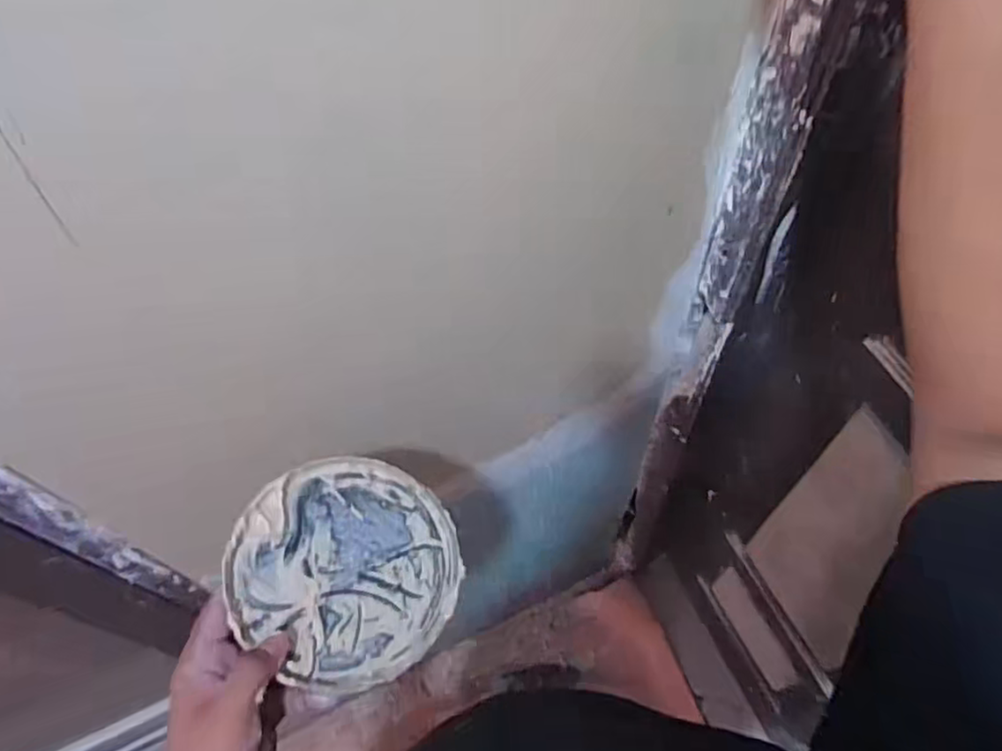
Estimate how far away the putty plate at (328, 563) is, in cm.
47.2
